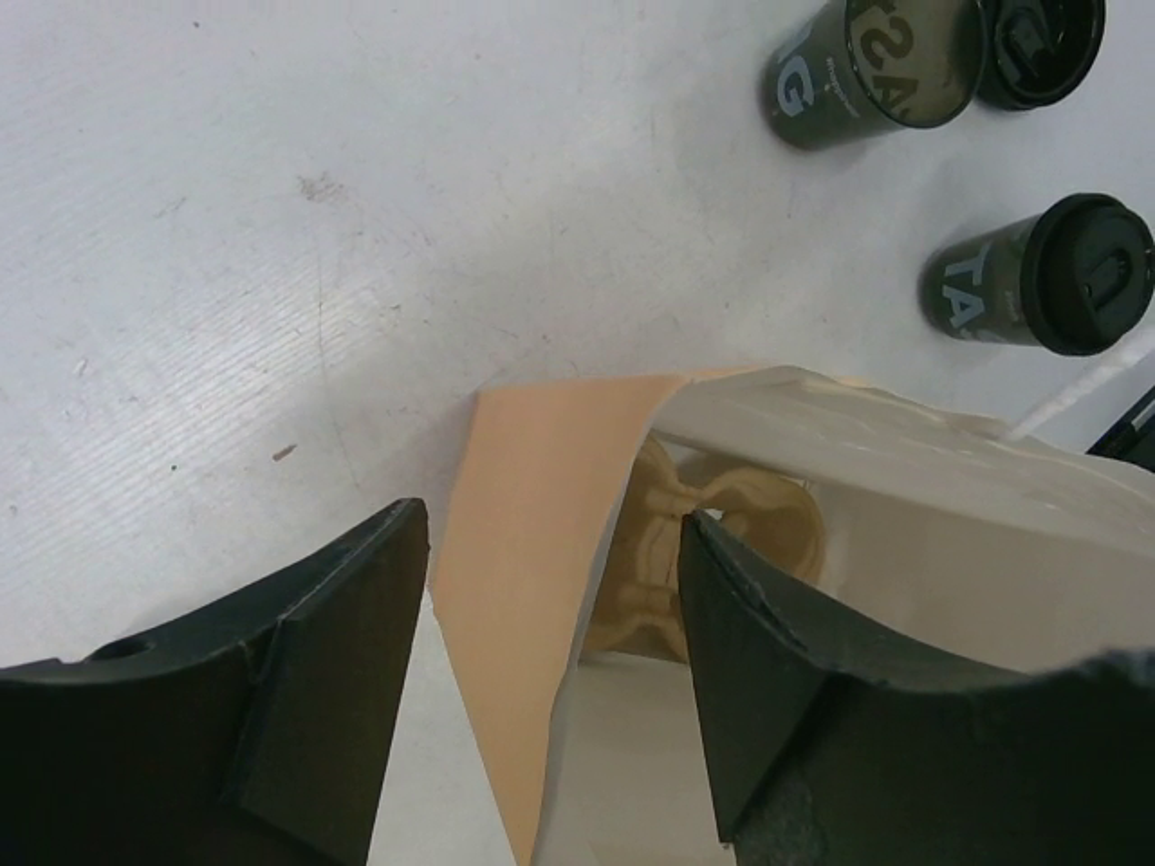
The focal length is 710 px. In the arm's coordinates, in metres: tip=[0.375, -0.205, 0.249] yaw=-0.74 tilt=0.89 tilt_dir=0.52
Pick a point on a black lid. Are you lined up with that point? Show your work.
Black lid: pixel (1089, 275)
Going straight down, the gripper lands at: (413, 449)
Offset right in the image ≈ 0.348 m
Offset up in the image ≈ 0.096 m
Image right, in the arm's axes = (cos(yaw), sin(yaw)) = (cos(-0.74), sin(-0.74)) = (0.738, -0.674)
Image up, in the arm's axes = (-sin(yaw), cos(yaw)) = (0.674, 0.738)
Move = offset right × image right + offset up × image up = 0.348 × (0.738, -0.674) + 0.096 × (0.674, 0.738) = (0.322, -0.164) m
Target = tip + move = (0.375, -0.205) + (0.322, -0.164) = (0.697, -0.369) m
Distance to move = √(0.322² + (-0.164)²) = 0.361 m
Lined up (within 0.02 m)? 0.361 ≥ 0.02, so no
